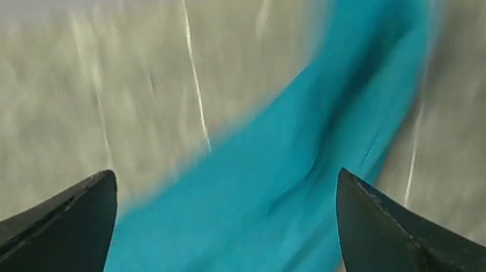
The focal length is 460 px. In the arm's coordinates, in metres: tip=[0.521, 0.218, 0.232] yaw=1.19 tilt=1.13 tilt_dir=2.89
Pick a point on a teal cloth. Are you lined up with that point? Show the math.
Teal cloth: pixel (219, 262)
Where the gripper would land, going straight down: (311, 214)
Gap right in the picture ≈ -0.070 m
Gap up in the picture ≈ -0.035 m
Picture right, in the arm's axes = (cos(yaw), sin(yaw)) = (cos(1.19), sin(1.19)) = (0.372, 0.928)
Picture up, in the arm's axes = (-sin(yaw), cos(yaw)) = (-0.928, 0.372)
Move = gap right × picture right + gap up × picture up = -0.070 × (0.372, 0.928) + (-0.035) × (-0.928, 0.372) = (0.006, -0.078) m
Target = tip + move = (0.521, 0.218) + (0.006, -0.078) = (0.527, 0.140) m
Distance to move = √(0.006² + (-0.078)²) = 0.078 m
Lined up (within 0.02 m)? 0.078 ≥ 0.02, so no
